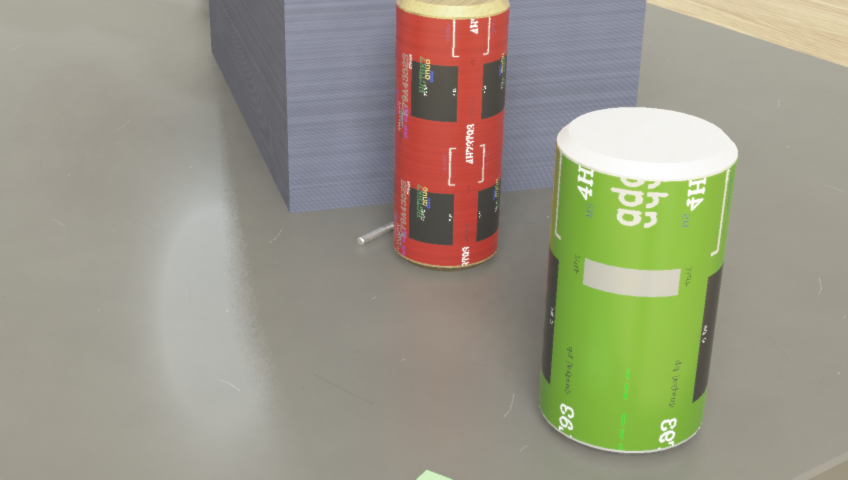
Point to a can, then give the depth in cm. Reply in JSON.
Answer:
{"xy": [449, 130], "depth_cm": 61.0}

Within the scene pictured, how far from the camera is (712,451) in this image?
509 mm

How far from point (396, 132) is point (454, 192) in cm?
4.1

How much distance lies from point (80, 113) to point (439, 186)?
1.050 feet

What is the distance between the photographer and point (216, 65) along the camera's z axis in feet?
3.067

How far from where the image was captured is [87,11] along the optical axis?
1055 millimetres

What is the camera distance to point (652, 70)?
3.099 feet

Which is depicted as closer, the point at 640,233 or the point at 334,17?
the point at 640,233

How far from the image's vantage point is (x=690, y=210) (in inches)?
18.07

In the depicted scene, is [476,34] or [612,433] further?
[476,34]

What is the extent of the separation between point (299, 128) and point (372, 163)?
46 millimetres

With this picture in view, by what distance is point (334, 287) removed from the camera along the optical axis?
0.628 m

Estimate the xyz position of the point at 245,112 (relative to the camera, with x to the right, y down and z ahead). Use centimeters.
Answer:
(-11.3, -8.1, 82.8)

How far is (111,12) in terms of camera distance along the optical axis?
1.054 metres

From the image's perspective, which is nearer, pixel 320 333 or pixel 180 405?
pixel 180 405

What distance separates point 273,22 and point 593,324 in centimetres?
29.3

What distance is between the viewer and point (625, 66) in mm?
726

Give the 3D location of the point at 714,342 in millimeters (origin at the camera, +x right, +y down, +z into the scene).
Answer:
(131, 46, 587)
